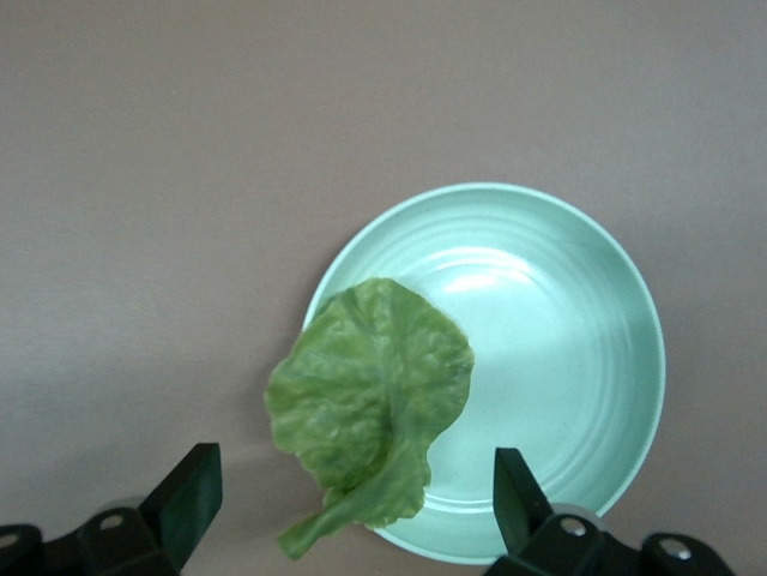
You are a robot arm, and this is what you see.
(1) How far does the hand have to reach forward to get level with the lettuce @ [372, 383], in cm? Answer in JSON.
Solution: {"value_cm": 6.6}
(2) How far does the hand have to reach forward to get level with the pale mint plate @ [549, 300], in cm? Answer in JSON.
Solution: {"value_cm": 10.9}
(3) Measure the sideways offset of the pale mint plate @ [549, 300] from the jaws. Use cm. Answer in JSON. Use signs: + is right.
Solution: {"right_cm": 10.4}
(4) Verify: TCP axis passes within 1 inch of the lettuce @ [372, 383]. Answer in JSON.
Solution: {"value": true}
